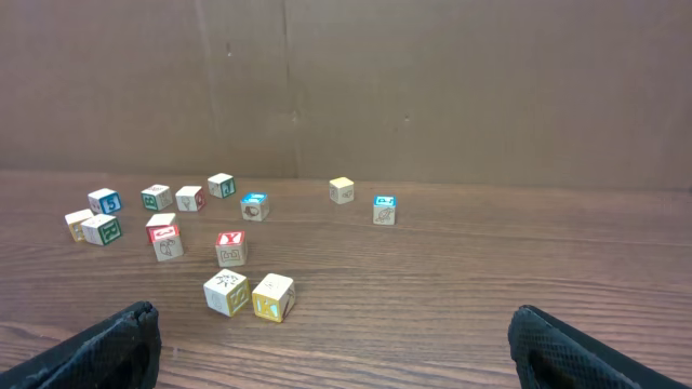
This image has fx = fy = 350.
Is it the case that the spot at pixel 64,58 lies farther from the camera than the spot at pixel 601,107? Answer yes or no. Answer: Yes.
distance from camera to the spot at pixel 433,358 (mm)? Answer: 294
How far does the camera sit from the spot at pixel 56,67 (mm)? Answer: 637
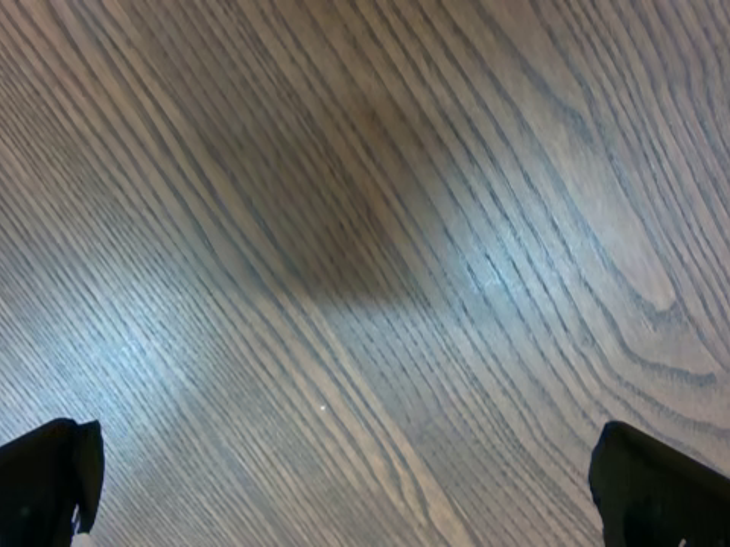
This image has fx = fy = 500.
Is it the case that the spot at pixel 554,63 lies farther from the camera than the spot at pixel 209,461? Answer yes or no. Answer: No.
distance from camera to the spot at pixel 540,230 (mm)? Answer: 200
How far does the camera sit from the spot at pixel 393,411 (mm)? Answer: 219
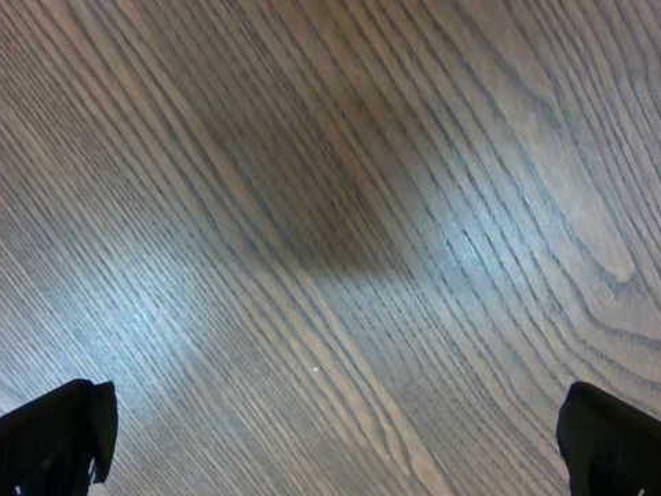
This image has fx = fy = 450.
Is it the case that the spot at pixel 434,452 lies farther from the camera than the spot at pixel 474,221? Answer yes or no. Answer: Yes.
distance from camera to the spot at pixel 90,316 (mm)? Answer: 215
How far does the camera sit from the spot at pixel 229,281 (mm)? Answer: 208
